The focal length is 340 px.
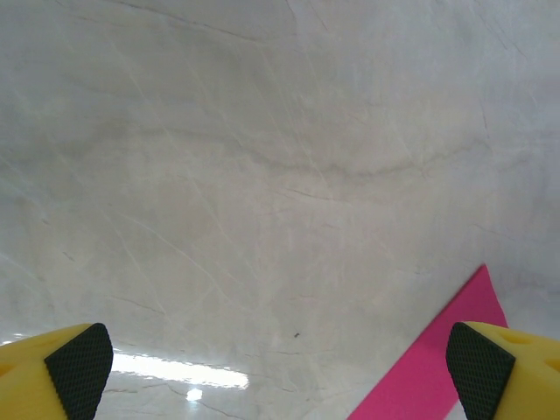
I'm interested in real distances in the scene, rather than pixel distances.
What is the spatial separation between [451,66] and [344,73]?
0.279ft

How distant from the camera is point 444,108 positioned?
21.7 cm

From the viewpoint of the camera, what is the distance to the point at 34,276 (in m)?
0.129

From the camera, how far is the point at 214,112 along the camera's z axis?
0.150 m

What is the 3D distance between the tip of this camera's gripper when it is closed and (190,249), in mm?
77

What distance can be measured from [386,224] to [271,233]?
3.13 inches

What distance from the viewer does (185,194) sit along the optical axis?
150mm

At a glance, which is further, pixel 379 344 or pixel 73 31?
pixel 379 344

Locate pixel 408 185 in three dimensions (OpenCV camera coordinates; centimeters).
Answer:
(8.3, -1.6, 21.4)

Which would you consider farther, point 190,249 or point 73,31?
point 190,249

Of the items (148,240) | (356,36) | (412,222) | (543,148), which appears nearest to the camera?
(148,240)

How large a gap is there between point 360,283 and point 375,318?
0.105 ft

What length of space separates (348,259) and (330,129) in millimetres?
76

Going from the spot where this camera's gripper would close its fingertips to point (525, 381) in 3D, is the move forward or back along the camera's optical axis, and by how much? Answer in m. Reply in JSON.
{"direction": "back", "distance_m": 0.027}

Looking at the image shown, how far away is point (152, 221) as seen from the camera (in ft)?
0.479

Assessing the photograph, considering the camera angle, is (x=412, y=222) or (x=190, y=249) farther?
(x=412, y=222)

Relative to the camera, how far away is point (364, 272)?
8.28 inches

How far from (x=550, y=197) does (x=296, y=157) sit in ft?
0.881

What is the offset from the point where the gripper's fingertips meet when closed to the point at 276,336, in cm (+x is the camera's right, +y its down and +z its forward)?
(0.0, 3.4, 9.5)

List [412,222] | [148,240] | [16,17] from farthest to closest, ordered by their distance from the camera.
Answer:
[412,222]
[148,240]
[16,17]

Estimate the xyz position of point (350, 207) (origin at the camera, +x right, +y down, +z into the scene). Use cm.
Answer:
(4.3, -0.2, 19.6)

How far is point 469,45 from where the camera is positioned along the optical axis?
0.711ft

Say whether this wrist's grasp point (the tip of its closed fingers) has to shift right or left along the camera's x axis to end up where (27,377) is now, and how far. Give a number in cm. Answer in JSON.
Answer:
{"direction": "left", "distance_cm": 4.8}

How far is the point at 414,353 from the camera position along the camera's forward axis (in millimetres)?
250

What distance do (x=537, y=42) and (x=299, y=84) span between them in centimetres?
20.8

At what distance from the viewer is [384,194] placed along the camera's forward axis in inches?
8.12

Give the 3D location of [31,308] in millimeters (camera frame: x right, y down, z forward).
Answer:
(-93, 37, 131)
